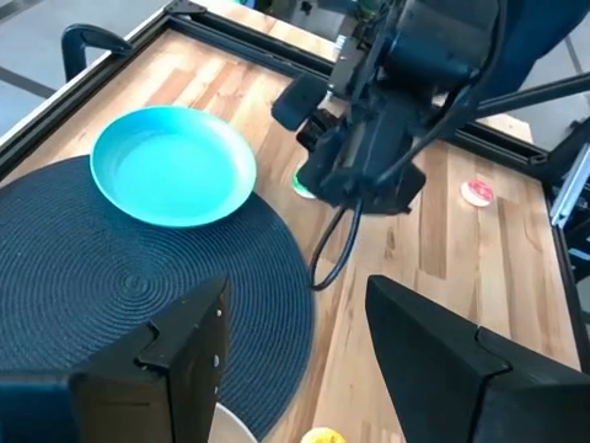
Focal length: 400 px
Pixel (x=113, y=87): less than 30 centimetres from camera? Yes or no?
no

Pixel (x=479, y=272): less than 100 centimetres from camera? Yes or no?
yes

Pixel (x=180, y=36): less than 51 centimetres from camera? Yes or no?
no

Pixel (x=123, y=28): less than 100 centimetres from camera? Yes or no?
no

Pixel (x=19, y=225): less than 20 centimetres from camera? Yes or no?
no

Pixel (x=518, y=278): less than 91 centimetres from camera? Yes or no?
yes

